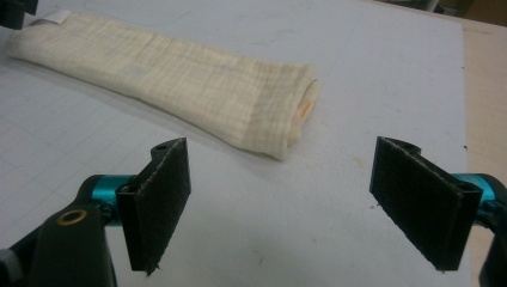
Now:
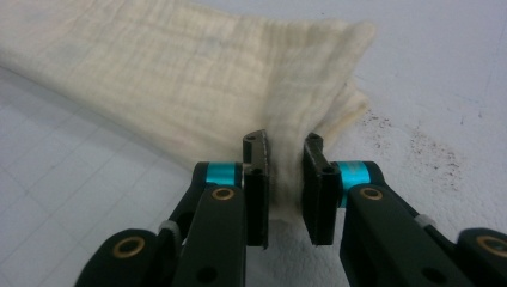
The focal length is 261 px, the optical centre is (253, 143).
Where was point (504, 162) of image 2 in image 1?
[324, 118]
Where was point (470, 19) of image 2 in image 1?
[321, 55]
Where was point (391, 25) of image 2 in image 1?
[278, 57]
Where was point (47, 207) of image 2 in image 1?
[63, 151]
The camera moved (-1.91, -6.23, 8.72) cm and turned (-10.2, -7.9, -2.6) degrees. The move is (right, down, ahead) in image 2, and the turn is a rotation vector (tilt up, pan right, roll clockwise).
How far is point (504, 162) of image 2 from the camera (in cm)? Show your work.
In image 1: (324, 118)
Lens distortion: small
With the camera's turn undone = (324, 118) rotated by (10.2, 7.9, 2.6) degrees = (370, 72)
Disparity in x = 370 − 504 = -134 px
Pixels from centre = 370 − 253 = 117 px
Depth = (focal length × move right − pixels from centre × move ahead) ÷ disparity = (261 × (-1.91) − 117 × 8.72) ÷ (-134) = (-498.51 − 1020.24) ÷ (-134) = -1518.75 ÷ (-134) = 11.3 cm
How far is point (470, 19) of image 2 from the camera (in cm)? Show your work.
In image 1: (321, 55)
Lens distortion: small
With the camera's turn undone = (321, 55) rotated by (10.2, 7.9, 2.6) degrees = (375, -2)
Disparity in x = 375 − 470 = -95 px
Pixels from centre = 375 − 253 = 122 px
Depth = (focal length × move right − pixels from centre × move ahead) ÷ disparity = (261 × (-1.91) − 122 × 8.72) ÷ (-95) = (-498.51 − 1063.84) ÷ (-95) = -1562.35 ÷ (-95) = 16.4 cm
